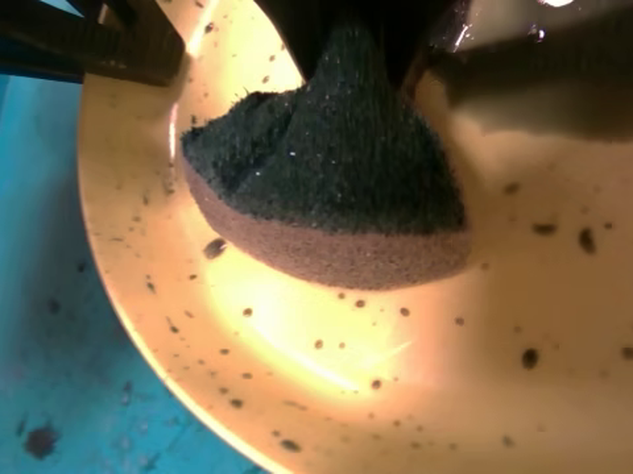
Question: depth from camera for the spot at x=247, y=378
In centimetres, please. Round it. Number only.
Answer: 8

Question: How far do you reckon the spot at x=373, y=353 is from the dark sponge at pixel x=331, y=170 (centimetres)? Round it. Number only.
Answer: 4

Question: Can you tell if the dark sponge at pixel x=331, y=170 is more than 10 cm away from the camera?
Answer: nope

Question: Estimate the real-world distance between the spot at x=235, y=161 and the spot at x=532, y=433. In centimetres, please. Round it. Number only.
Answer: 7

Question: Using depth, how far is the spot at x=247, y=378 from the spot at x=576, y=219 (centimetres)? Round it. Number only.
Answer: 7

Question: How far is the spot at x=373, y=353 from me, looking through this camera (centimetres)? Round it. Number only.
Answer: 8

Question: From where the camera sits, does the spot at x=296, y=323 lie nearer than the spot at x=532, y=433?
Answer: nope

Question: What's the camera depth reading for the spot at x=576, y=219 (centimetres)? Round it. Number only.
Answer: 7

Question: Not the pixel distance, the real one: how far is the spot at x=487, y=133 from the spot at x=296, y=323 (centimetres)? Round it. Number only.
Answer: 6

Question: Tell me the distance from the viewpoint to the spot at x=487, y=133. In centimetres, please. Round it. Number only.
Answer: 8

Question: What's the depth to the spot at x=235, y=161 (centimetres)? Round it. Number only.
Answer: 8

